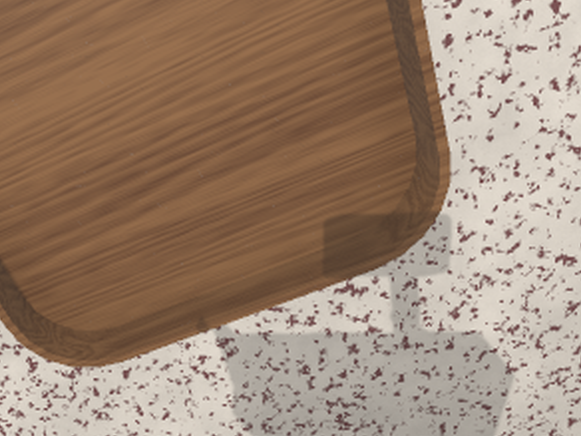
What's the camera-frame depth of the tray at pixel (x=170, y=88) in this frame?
14.5 in
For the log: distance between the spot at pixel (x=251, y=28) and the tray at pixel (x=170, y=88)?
2.1 in
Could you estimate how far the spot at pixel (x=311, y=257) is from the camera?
16.9 in
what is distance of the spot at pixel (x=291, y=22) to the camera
14.6 in
